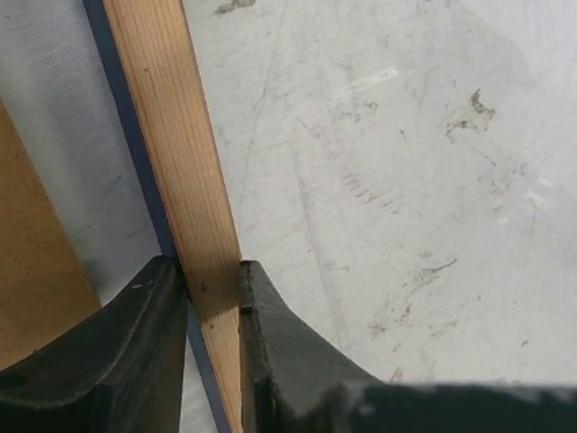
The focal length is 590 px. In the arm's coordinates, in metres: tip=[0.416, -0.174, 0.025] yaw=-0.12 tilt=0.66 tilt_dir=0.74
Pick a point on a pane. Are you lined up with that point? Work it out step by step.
Pane: at (493, 41)
Going straight down, the gripper lands at: (208, 270)
Error right in the picture ≈ 0.105 m
Error up in the picture ≈ 0.050 m
Picture right, in the arm's axes = (cos(yaw), sin(yaw)) = (cos(-0.12), sin(-0.12)) = (0.993, -0.120)
Picture up, in the arm's axes = (-sin(yaw), cos(yaw)) = (0.120, 0.993)
Move = error right × picture right + error up × picture up = 0.105 × (0.993, -0.120) + 0.050 × (0.120, 0.993) = (0.110, 0.037) m
Goal = tip + move = (0.416, -0.174) + (0.110, 0.037) = (0.526, -0.137) m
Distance to move = √(0.110² + 0.037²) = 0.116 m
Lined up (within 0.02 m)? 0.116 ≥ 0.02, so no
